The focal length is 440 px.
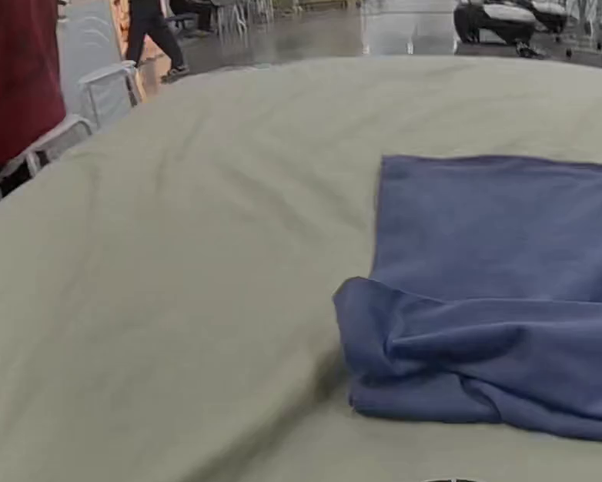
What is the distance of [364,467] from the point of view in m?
0.188

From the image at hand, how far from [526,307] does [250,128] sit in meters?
0.509

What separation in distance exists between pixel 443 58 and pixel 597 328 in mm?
880

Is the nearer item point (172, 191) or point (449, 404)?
point (449, 404)

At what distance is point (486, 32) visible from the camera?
11.027 ft

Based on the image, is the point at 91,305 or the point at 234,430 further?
the point at 91,305

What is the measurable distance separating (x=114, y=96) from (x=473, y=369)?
102.91 inches

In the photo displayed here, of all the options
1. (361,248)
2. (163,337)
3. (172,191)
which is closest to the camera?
(163,337)

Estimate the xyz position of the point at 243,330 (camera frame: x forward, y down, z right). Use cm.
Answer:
(28.9, 5.8, -4.0)

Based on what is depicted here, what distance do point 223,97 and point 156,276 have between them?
0.588m

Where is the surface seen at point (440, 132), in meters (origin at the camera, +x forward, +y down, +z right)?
(0.524, -0.140, 0.168)

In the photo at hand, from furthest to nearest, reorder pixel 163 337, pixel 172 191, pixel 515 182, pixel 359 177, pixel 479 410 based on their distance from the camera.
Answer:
pixel 172 191 > pixel 359 177 > pixel 515 182 > pixel 163 337 > pixel 479 410

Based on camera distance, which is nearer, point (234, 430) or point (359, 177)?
point (234, 430)

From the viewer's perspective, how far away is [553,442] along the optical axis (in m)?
0.170

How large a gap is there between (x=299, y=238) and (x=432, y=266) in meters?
0.120

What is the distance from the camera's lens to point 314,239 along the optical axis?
364 millimetres

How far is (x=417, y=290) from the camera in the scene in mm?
277

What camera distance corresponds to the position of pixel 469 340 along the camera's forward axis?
0.692 ft

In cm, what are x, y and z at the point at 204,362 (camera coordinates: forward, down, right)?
(27.2, 7.4, -6.4)

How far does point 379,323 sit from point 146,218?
0.324 m

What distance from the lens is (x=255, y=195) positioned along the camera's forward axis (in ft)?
1.491

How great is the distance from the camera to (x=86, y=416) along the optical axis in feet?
0.838

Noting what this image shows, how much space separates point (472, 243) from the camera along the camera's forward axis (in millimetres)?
314
